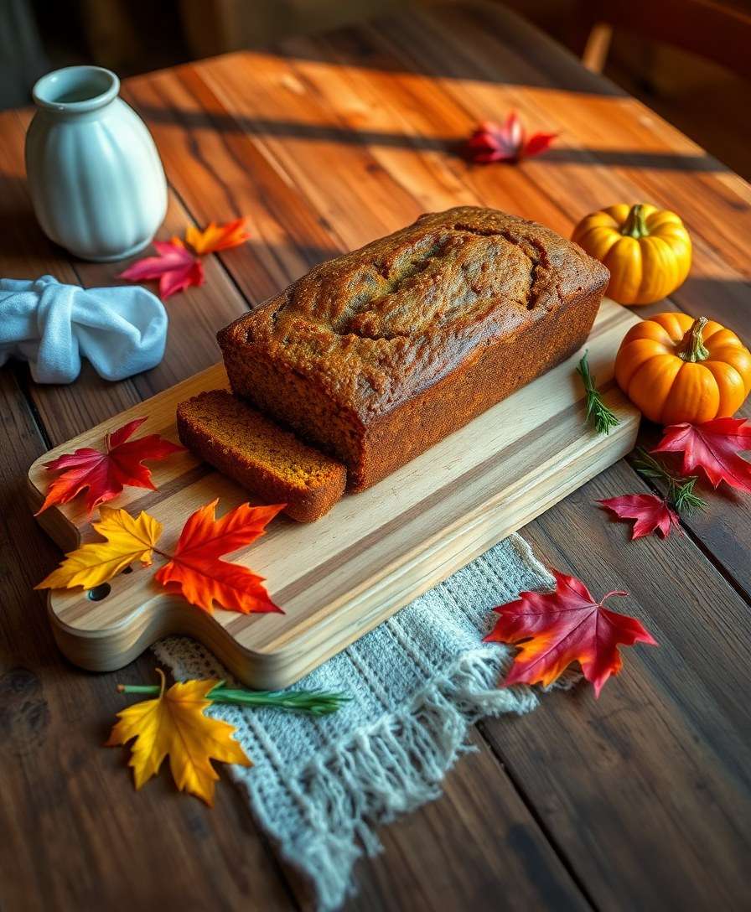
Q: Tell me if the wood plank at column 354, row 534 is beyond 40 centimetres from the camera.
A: yes
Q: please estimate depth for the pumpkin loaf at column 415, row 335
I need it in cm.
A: 86.6 centimetres
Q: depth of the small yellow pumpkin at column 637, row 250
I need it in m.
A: 0.999 metres
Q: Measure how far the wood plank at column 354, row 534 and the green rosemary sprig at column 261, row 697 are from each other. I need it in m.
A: 0.112 metres
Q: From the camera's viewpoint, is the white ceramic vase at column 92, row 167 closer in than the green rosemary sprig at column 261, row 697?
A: no
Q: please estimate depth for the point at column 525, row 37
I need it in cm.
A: 126.7 centimetres
